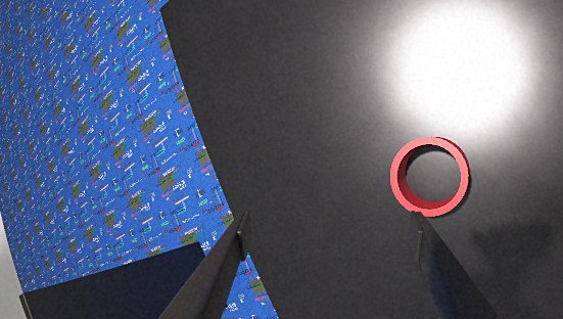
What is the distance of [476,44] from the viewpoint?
0.412 metres

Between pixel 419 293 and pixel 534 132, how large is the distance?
26.0cm

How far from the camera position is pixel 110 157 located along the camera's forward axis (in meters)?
2.235

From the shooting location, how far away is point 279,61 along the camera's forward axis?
1.827ft

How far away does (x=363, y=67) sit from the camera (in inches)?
19.33

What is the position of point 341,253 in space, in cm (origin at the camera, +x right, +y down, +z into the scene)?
(8.4, 13.4, 52.4)

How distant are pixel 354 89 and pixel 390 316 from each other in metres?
0.324

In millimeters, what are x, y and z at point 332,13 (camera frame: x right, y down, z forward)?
(71, -207, 508)

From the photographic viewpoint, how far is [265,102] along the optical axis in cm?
57.3

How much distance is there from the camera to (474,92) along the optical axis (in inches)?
16.47

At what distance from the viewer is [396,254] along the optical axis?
483 mm

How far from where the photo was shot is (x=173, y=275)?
164.1 cm

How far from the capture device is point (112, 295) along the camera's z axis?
1.349m

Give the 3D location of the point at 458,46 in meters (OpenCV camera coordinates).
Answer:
(0.221, -0.141, 0.424)
